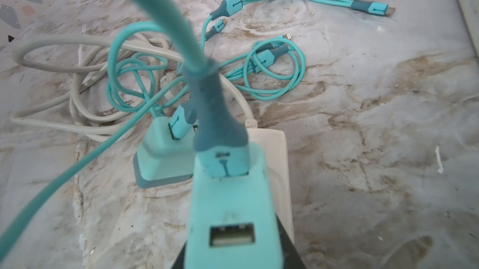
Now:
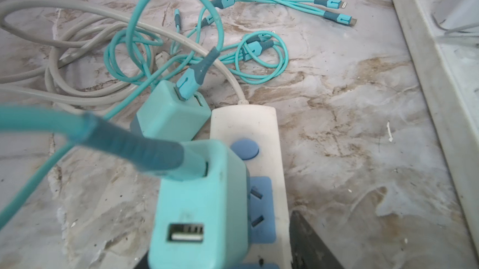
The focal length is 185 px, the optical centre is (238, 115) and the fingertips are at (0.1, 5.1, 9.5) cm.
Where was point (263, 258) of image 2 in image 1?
out of view
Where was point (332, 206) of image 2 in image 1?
[356, 258]
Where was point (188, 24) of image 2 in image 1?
[198, 34]
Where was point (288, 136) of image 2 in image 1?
[304, 164]
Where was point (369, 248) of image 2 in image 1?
out of view
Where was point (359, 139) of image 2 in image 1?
[395, 169]
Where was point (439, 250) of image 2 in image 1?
out of view
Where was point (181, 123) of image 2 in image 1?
[177, 162]
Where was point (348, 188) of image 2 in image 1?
[378, 235]
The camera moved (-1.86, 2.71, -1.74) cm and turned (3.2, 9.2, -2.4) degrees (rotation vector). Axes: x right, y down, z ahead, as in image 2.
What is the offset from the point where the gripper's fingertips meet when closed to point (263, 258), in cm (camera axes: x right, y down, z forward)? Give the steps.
In image 1: out of view, so can't triangulate
Depth by eye ≈ 9.7 cm
Right of the camera ≈ 1.3 cm
Down from the camera ≈ 6.9 cm
From the fingertips = (right, down, depth) − fingertips = (1.3, 6.9, 9.7) − (0.1, 5.1, 9.5) = (1.2, 1.8, 0.2) cm
Would closing now pinch that exact spot? maybe
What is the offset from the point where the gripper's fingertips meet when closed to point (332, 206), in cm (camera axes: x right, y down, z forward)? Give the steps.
In image 1: (356, 258)
Lens distortion: small
With the camera's turn undone = (356, 258) rotated by (-3.2, -9.2, 2.4) degrees = (316, 267)
Shift in y = 267 − 206 = 61 px
Pixels from centre = 267 − 115 = 152 px
Depth = (focal length × move down − pixels from centre × move ahead) ÷ shift = (185 × 2.71 − 152 × (-1.74)) ÷ 61 = (501.35 − (-264.48)) ÷ 61 = 765.83 ÷ 61 = 12.6 cm
Right of the camera ≈ 6.5 cm
Down from the camera ≈ 5.7 cm
From the fingertips = (right, down, depth) − fingertips = (6.5, 5.7, 12.6) − (0.1, 5.1, 9.5) = (6.4, 0.6, 3.1) cm
Would closing now pinch that exact spot? no
